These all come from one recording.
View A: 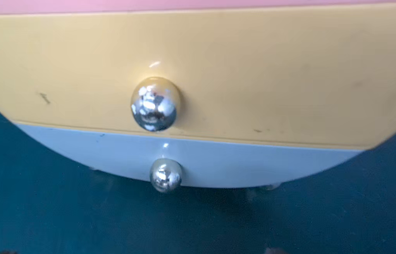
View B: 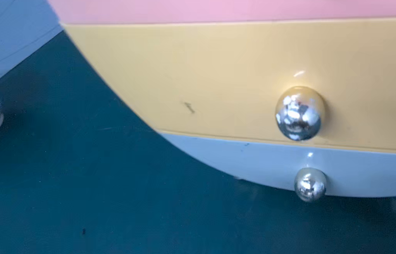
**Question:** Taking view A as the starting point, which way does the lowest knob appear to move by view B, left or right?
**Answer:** right

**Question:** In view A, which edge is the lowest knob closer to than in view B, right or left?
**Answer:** left

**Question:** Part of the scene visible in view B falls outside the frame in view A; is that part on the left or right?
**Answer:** left

